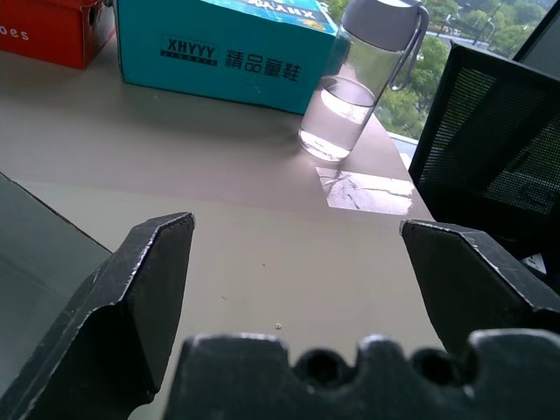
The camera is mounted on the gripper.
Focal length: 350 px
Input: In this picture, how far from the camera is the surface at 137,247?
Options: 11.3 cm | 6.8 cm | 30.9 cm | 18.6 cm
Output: 6.8 cm
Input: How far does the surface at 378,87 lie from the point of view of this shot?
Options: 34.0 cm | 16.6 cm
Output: 34.0 cm
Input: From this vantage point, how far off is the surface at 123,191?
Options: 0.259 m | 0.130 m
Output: 0.259 m
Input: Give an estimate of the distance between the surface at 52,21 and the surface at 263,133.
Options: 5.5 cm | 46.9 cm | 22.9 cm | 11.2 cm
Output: 22.9 cm
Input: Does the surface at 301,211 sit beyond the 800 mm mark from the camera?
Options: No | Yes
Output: No
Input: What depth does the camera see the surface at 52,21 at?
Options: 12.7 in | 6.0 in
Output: 12.7 in
